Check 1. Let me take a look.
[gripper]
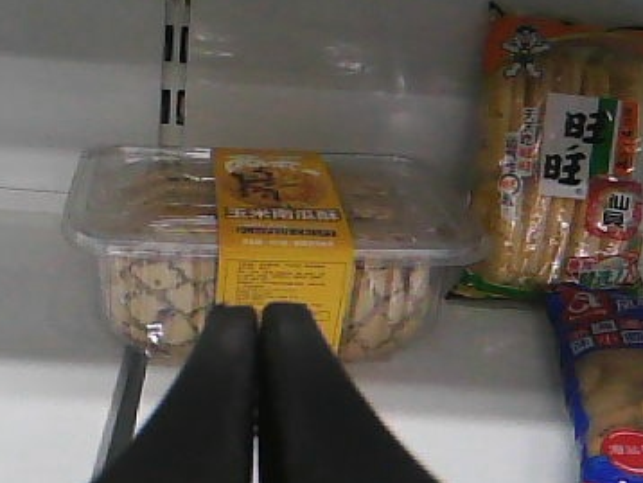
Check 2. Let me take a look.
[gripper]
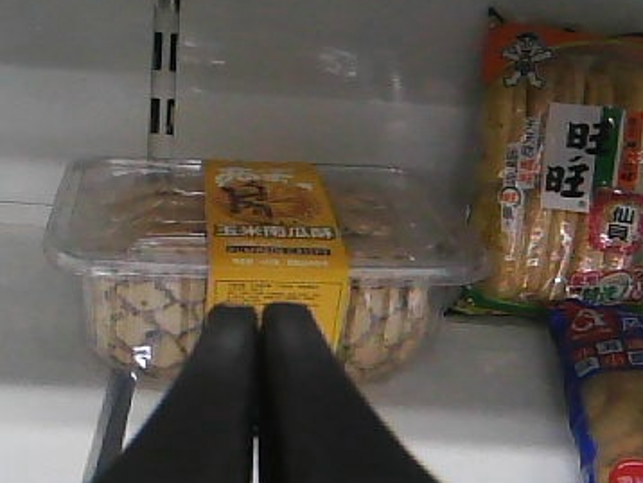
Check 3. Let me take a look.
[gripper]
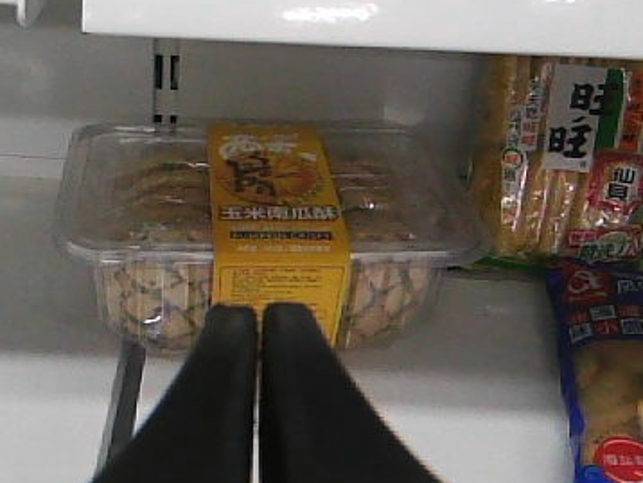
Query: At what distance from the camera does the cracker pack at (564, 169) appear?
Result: Approximately 0.599 m
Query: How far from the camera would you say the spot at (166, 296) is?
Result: Approximately 0.490 m
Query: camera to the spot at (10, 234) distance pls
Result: Approximately 0.613 m
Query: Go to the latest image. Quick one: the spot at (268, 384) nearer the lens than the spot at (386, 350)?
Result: Yes
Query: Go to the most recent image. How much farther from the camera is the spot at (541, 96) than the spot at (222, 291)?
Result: Approximately 0.111 m
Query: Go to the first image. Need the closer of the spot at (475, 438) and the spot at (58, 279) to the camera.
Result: The spot at (475, 438)
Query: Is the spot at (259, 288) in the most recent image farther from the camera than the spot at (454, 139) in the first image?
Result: No
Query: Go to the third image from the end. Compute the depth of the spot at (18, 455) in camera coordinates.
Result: Approximately 0.443 m
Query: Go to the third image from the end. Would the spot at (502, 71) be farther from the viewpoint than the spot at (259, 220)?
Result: Yes
